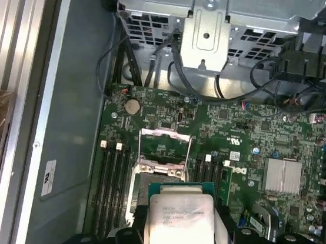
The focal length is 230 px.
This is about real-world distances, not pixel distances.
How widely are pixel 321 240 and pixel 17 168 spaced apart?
1.154 feet

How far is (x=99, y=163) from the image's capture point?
31.5 centimetres

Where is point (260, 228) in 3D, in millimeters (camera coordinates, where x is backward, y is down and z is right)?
(-243, 113, 104)

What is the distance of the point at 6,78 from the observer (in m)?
0.355

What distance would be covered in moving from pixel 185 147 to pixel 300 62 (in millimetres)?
166

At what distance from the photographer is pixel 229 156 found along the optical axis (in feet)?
1.014

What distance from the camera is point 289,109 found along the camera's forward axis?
306mm

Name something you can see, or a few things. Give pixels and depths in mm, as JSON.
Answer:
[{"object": "cpu cover", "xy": [165, 133], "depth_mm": 268}]

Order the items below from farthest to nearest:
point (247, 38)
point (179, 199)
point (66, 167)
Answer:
point (247, 38) > point (66, 167) > point (179, 199)

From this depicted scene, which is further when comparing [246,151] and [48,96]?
[246,151]

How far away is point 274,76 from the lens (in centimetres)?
26.0

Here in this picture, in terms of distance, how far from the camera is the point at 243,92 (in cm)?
32.9

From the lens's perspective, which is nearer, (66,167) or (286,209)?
(66,167)

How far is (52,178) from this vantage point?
0.214m

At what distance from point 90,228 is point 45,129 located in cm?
19.2

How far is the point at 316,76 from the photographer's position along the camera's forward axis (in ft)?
0.783

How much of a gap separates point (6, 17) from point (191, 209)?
400 mm

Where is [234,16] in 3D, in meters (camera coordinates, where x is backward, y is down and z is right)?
(-0.242, -0.111, 0.075)
